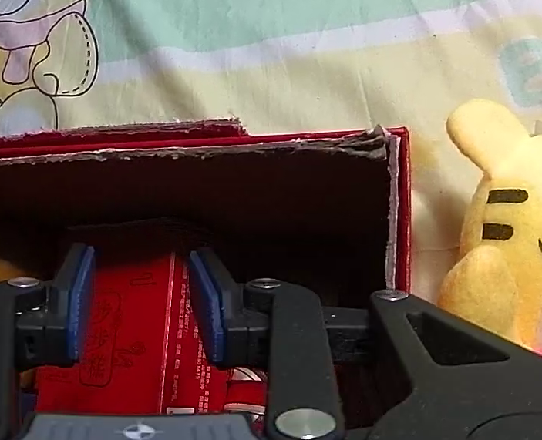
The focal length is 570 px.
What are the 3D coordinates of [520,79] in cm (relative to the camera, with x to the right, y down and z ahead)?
(13.6, -6.7, 28.4)

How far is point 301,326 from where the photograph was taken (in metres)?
0.087

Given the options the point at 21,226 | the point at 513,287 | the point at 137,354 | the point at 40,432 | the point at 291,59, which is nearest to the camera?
the point at 40,432

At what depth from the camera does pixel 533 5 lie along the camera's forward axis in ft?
0.960

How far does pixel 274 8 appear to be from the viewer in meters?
0.342

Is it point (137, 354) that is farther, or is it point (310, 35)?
point (310, 35)

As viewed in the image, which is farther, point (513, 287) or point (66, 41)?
point (66, 41)

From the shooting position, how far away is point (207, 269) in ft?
0.383

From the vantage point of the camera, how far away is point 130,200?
0.230 meters

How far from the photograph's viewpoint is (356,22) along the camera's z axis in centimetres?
32.4

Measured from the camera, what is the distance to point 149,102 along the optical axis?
34.6 centimetres

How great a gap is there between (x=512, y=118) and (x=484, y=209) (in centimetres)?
4.1

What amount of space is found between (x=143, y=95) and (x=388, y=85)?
0.496 feet

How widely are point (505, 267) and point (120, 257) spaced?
0.160 metres

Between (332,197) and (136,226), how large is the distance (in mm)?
95

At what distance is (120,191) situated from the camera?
0.721ft

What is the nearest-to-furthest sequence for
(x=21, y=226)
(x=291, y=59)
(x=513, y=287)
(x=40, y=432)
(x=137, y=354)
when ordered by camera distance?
(x=40, y=432)
(x=513, y=287)
(x=137, y=354)
(x=21, y=226)
(x=291, y=59)

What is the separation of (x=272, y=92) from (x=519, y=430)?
28.2cm

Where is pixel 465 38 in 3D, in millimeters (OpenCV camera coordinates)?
(112, -95, 300)

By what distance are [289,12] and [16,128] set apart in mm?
202

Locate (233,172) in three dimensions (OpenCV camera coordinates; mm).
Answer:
(-12, -16, 193)

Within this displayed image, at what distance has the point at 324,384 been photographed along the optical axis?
0.238 ft

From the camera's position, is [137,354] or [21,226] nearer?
[137,354]
